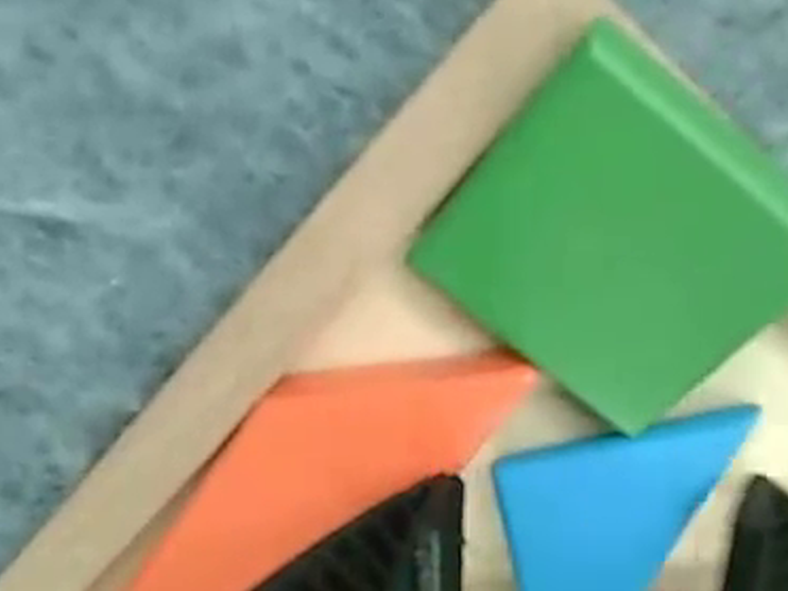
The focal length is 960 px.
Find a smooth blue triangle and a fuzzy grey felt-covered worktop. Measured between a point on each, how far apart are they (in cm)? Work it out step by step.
Smooth blue triangle: pixel (606, 536), depth: about 12.2 cm
Fuzzy grey felt-covered worktop: pixel (71, 26), depth: about 10.9 cm
Offset across the image: about 8.7 cm
Depth offset = 12.2 - 10.9 = 1.3 cm
Distance = sqrt(offset across the image^2 + depth offset^2) = sqrt(8.7^2 + 1.3^2) = 8.8 cm
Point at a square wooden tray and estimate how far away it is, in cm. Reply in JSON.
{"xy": [306, 271], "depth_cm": 11.2}
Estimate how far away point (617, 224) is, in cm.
10.3
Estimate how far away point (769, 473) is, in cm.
12.7
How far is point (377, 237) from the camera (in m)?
0.11
